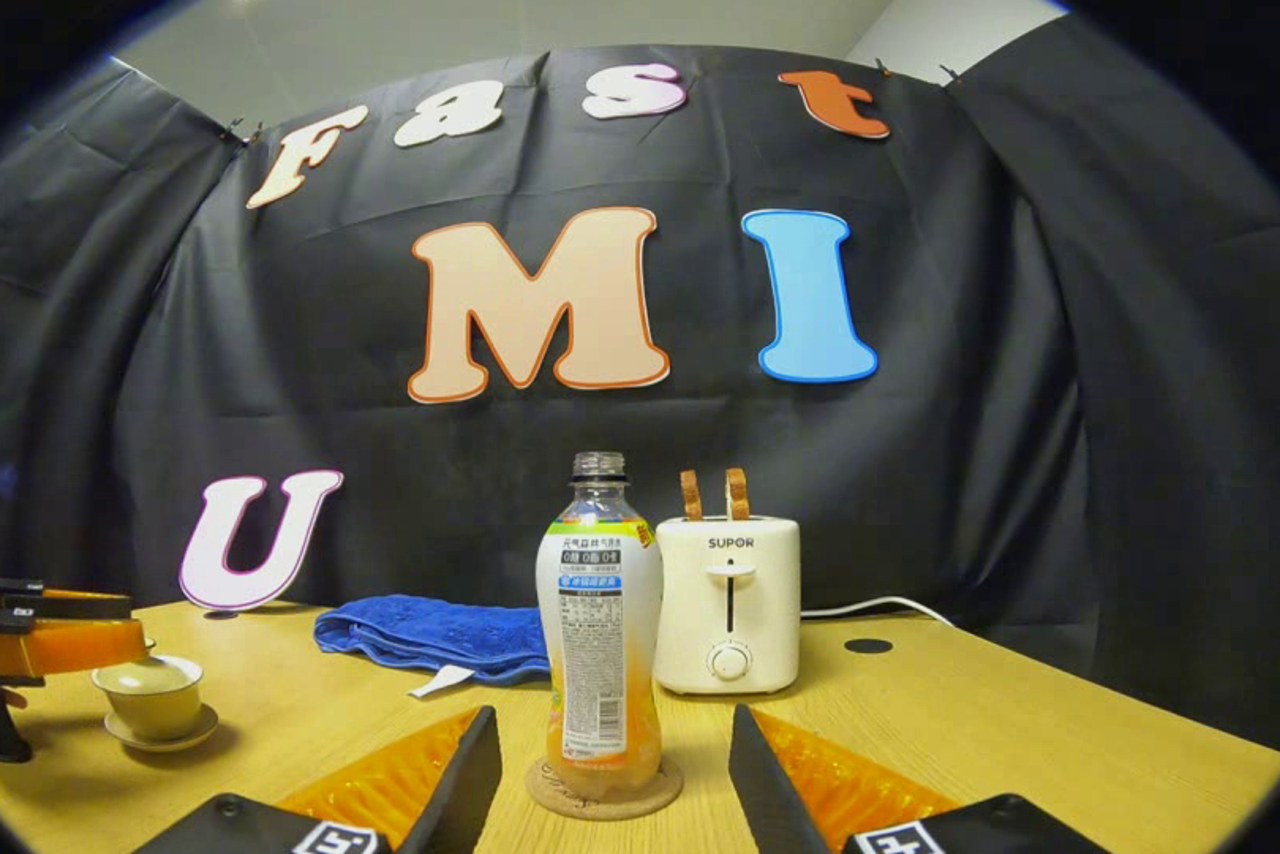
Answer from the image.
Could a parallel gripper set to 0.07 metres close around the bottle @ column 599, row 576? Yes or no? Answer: yes
